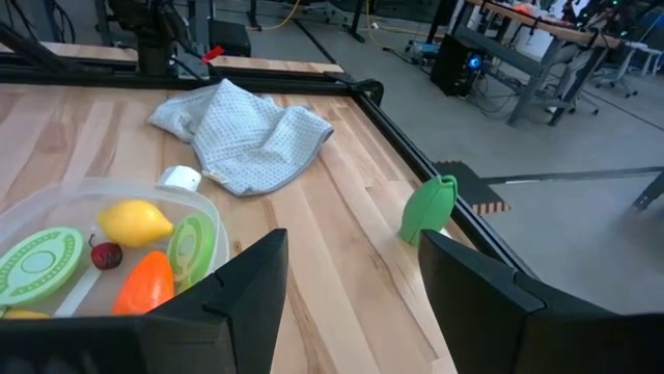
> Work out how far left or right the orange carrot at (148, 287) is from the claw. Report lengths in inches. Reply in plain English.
I need to move sideways to line up with the orange carrot at (148, 287), and the move is 5.7 inches left.
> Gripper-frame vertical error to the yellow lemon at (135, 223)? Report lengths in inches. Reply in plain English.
The up/down offset of the yellow lemon at (135, 223) from the tool axis, in the tool frame, is 3.1 inches down.
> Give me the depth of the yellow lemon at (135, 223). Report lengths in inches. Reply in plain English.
The yellow lemon at (135, 223) lies at roughly 11.6 inches from the camera.
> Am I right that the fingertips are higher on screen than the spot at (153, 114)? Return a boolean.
False.
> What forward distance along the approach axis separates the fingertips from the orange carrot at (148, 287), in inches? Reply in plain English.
Looking down the gripper's axis, the fingertips are behind the orange carrot at (148, 287) by 4.3 inches.
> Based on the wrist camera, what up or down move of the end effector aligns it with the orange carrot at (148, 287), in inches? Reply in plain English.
In the gripper frame, the vertical correction needed to align with the orange carrot at (148, 287) is 3.9 inches down.
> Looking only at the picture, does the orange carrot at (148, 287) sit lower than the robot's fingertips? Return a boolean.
True.
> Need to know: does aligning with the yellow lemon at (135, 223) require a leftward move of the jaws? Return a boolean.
true
